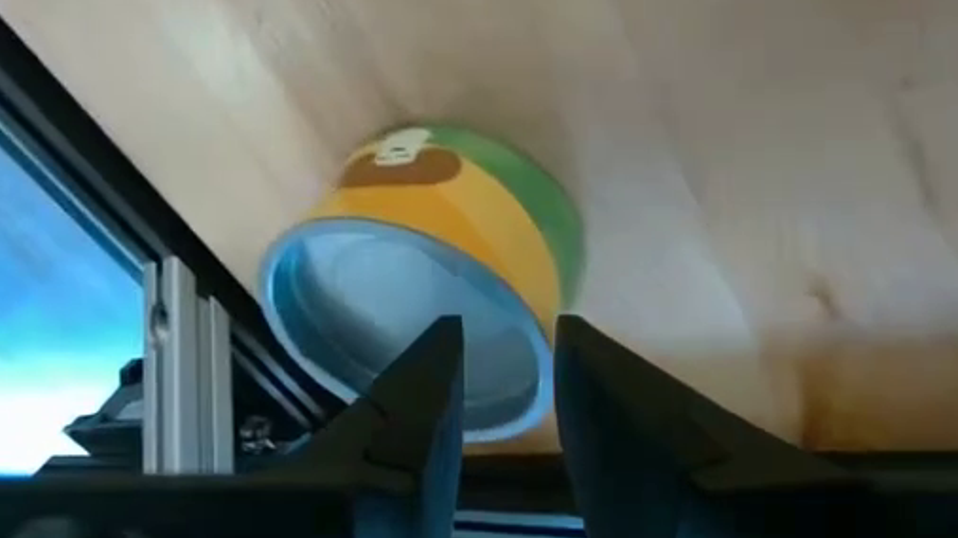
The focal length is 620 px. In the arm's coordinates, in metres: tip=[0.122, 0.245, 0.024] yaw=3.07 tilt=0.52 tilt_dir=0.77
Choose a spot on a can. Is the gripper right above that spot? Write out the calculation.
Can: at (443, 232)
Where the gripper would land: (539, 288)
Offset right in the picture ≈ -0.018 m
Offset up in the picture ≈ 0.013 m
Picture right, in the arm's axes = (cos(yaw), sin(yaw)) = (cos(3.07), sin(3.07)) = (-0.997, 0.072)
Picture up, in the arm's axes = (-sin(yaw), cos(yaw)) = (-0.072, -0.997)
Move = offset right × picture right + offset up × picture up = -0.018 × (-0.997, 0.072) + 0.013 × (-0.072, -0.997) = (0.017, -0.014) m
Goal = tip + move = (0.122, 0.245) + (0.017, -0.014) = (0.139, 0.231) m
Length of the move = √(0.017² + (-0.014)²) = 0.022 m
Lined up (within 0.02 m)? 0.022 ≥ 0.02, so no
